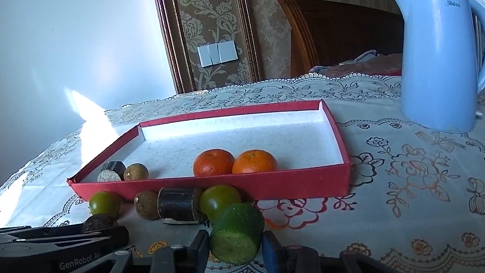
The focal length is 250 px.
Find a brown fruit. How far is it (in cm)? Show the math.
Position in the image: (145, 202)
Opposite edges: (145, 190), (146, 219)
Apparent span = sqrt((146 - 145)^2 + (219 - 190)^2) = 29 px
Real span ≈ 2.7 cm
Depth = focal length * real span / apparent span = 250 * 2.7 / 29 = 23.3 cm
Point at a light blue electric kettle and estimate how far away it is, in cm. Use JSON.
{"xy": [442, 82], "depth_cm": 25.3}
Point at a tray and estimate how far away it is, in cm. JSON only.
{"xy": [299, 133], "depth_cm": 33.2}
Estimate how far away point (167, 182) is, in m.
0.228
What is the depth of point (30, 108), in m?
0.715
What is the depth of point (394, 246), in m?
0.149
